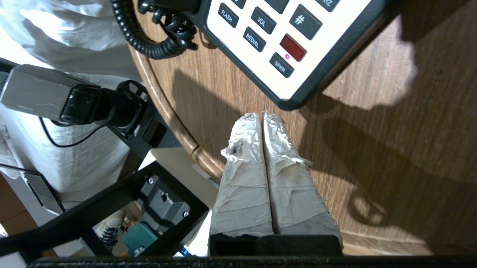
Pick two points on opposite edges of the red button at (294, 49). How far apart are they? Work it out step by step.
Actual size ≈ 1.4 cm
Opposite edges: (282, 38), (303, 57)
Size in the image = √((303 − 282)² + (57 − 38)²) = 28 px
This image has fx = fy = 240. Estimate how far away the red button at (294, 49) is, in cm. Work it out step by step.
Depth = focal length × actual size / size in the image = 240 × 1.4 / 28 = 12.0 cm
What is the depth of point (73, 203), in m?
1.231
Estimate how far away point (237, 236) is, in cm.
6.8
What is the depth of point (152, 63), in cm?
26.0
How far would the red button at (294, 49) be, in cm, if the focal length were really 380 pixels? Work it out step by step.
Depth = focal length × actual size / size in the image = 380 × 1.4 / 28 = 19.0 cm
